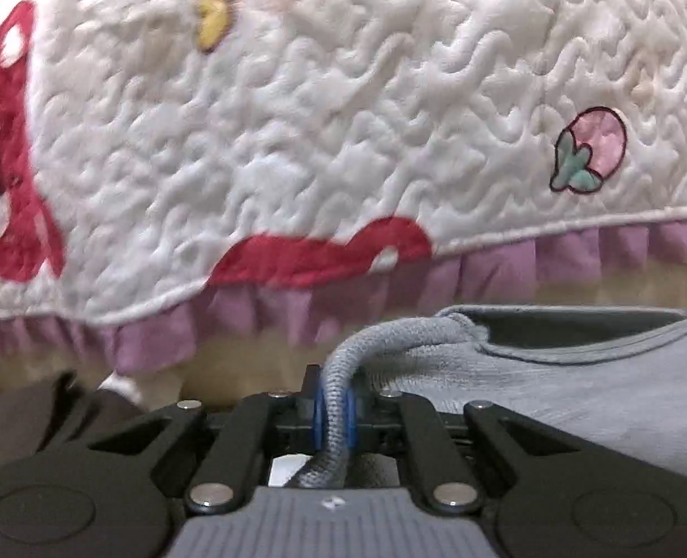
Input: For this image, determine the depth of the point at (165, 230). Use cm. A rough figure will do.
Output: 28
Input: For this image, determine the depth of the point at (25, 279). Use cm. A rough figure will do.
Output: 31
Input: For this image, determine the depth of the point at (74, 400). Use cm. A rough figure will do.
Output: 25
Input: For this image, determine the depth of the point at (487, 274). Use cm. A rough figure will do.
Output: 32
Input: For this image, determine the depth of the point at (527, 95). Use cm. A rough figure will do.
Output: 24
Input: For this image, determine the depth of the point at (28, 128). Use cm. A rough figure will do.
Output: 22
